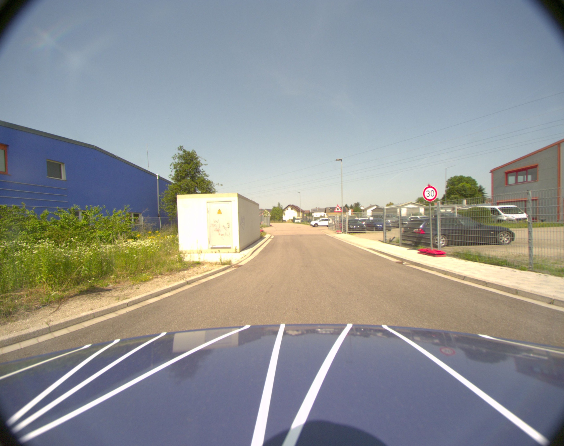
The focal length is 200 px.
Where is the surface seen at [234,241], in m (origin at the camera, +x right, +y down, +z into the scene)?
(-2.37, 0.77, 9.56)

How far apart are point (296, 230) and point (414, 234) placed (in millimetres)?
19416

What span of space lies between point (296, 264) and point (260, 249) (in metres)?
4.72

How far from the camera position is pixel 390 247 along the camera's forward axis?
1078 cm

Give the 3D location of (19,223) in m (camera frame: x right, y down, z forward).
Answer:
(-11.61, -0.08, 8.72)

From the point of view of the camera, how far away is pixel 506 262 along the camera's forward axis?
20.0 feet

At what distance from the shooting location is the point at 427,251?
29.8ft

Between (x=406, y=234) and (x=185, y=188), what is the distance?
781 inches

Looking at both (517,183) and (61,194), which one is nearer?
(61,194)

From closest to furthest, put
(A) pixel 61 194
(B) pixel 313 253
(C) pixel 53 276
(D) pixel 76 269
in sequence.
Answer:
(C) pixel 53 276, (D) pixel 76 269, (B) pixel 313 253, (A) pixel 61 194

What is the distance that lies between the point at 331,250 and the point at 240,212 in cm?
545

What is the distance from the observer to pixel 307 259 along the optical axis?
882 centimetres

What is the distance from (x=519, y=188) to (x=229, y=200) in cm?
3000

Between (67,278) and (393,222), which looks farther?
(393,222)

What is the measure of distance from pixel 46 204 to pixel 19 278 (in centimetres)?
1223

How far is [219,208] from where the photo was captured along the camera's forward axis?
31.2 feet

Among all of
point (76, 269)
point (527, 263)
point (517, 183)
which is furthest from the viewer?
point (517, 183)

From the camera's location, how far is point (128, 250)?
5.94 meters

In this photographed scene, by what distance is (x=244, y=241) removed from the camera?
10.8 metres

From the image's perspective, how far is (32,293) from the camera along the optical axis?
4.39 meters

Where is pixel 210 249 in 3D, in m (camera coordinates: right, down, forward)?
(-3.48, 1.18, 9.51)

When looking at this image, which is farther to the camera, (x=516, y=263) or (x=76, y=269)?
(x=516, y=263)

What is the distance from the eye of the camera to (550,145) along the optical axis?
18.3 m
